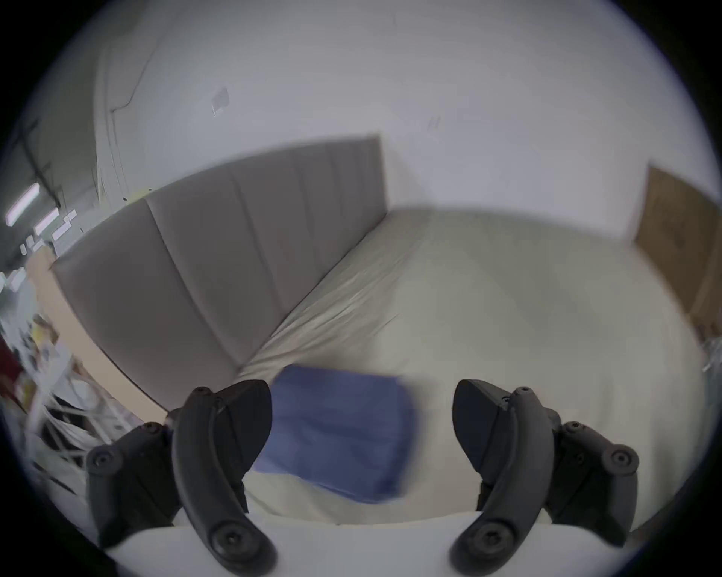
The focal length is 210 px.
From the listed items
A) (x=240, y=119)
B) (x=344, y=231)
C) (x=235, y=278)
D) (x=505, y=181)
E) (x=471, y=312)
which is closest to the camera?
(x=235, y=278)

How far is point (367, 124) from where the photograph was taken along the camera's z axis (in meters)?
0.851

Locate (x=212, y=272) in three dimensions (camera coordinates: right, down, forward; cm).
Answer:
(-24.8, -2.8, 30.0)

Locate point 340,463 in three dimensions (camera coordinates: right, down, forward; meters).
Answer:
(-0.023, 0.191, 0.184)

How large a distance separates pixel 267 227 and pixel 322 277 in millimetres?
235

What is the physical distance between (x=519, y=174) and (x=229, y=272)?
114.7 cm

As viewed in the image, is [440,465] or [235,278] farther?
[235,278]

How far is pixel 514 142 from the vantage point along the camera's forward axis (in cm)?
64.0

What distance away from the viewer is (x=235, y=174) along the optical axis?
0.303 metres

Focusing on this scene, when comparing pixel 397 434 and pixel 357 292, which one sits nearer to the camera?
pixel 397 434

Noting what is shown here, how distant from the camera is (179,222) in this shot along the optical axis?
9.23 inches

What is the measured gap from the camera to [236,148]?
3.833 ft

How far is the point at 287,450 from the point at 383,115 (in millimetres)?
1201

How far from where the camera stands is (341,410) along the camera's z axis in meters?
0.245

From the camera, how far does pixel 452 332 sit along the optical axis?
381 mm

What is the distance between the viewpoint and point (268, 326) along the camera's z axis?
0.433 m

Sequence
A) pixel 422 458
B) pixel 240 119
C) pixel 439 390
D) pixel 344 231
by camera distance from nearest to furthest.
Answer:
pixel 422 458
pixel 439 390
pixel 344 231
pixel 240 119

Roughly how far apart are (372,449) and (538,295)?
50.1 cm

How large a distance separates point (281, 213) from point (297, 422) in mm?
392

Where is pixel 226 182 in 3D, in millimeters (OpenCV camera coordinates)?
(-232, -184, 292)

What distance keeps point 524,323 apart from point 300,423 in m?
0.445

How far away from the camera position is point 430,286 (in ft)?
1.640
